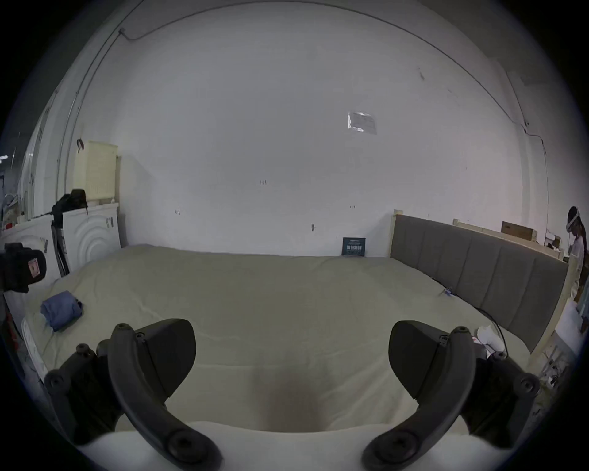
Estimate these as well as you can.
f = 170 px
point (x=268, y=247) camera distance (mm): 1163
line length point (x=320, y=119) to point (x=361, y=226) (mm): 805
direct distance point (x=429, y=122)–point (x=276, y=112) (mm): 1344
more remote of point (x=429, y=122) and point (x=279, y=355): point (x=429, y=122)
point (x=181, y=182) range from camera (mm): 1025
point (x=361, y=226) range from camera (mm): 1182
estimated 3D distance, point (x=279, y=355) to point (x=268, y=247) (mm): 850
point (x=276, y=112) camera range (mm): 977
